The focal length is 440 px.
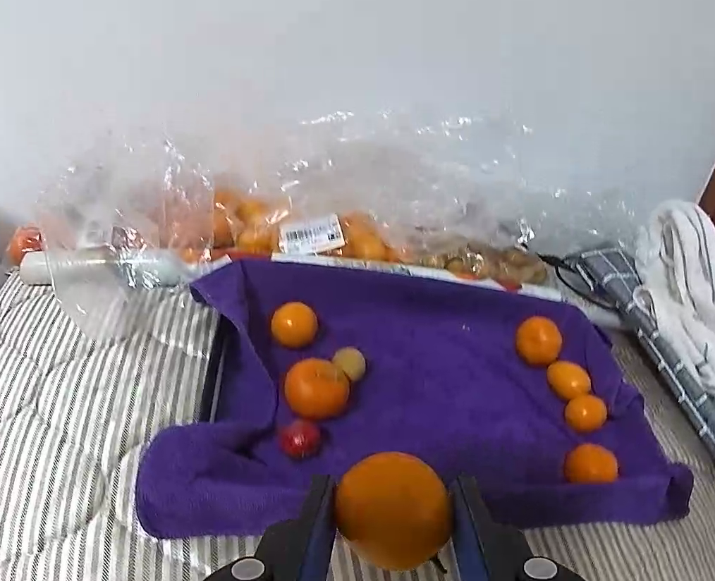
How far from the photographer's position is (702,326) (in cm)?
35.7

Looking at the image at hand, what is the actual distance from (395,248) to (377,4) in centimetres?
26.5

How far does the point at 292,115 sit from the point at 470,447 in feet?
1.191

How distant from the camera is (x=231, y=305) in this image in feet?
0.966

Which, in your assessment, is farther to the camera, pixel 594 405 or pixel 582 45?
pixel 582 45

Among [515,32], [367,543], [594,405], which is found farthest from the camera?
[515,32]

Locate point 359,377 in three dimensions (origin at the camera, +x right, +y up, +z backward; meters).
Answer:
(0.002, -0.060, -0.298)

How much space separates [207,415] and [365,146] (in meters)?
0.303

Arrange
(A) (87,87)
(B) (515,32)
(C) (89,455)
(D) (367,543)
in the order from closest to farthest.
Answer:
(D) (367,543) < (C) (89,455) < (A) (87,87) < (B) (515,32)

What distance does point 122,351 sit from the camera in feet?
0.962

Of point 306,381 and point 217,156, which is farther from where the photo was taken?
point 217,156

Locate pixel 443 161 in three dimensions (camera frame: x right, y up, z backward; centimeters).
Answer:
(8.6, 13.6, -43.2)

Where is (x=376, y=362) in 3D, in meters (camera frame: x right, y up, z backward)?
(0.014, -0.054, -0.323)

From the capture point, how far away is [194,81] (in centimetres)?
39.8

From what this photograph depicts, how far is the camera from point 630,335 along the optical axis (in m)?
0.450

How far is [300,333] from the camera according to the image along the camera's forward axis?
30.8cm

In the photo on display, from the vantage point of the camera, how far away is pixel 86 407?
0.248m

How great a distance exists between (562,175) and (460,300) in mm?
286

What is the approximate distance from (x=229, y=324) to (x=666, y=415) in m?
0.419

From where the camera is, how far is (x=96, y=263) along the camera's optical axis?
327 mm

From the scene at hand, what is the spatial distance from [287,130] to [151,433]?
31.7 cm

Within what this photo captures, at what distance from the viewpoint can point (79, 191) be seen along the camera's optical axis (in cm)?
33.3

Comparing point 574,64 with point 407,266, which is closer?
point 407,266
